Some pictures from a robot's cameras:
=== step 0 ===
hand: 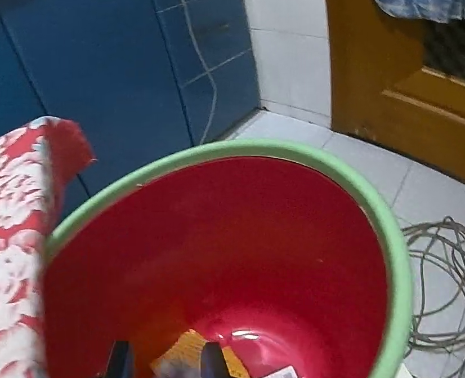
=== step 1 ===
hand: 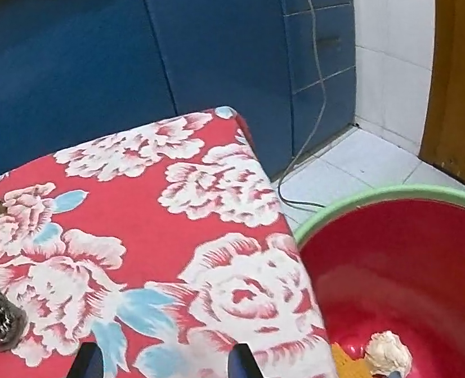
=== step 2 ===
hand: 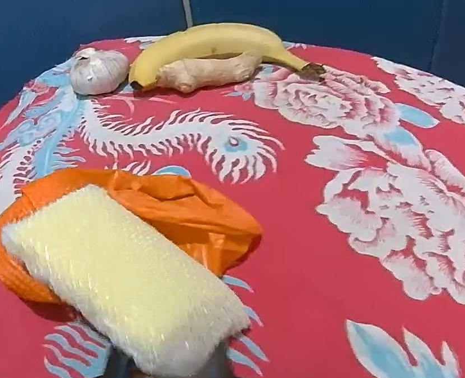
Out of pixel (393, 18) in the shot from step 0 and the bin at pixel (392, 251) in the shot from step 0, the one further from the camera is pixel (393, 18) in the shot from step 0.
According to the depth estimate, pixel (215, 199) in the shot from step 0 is 29.1 centimetres from the camera.
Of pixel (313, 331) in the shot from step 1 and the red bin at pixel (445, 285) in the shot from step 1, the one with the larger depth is the red bin at pixel (445, 285) in the shot from step 1.
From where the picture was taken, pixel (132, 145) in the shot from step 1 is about 36.1 centimetres away.
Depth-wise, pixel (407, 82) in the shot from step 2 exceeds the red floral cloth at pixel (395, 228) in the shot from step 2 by 12.6 centimetres.
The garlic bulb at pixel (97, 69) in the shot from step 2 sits 26.7 centimetres from the camera.
